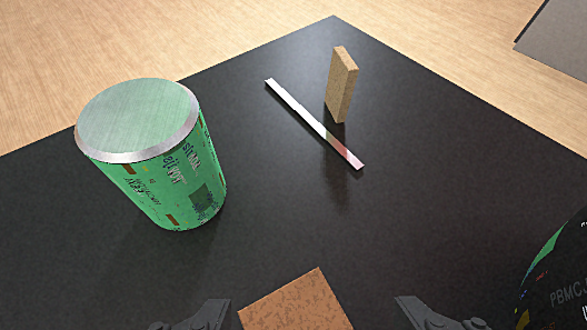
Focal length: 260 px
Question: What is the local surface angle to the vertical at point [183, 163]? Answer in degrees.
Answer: 0

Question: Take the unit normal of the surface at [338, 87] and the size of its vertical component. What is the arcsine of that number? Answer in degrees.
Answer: 1

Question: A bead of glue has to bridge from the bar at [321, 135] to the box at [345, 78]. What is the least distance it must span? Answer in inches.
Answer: 0.8

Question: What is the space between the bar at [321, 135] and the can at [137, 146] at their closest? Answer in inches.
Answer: 4.5

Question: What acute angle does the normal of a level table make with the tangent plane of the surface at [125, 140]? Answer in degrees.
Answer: 90

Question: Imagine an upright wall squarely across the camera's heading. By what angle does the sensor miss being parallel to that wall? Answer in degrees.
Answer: 55

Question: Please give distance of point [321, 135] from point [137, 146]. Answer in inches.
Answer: 7.6

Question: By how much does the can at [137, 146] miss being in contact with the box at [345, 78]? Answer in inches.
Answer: 5.7

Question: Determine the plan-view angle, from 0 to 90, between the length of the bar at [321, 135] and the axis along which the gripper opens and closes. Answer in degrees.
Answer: 54

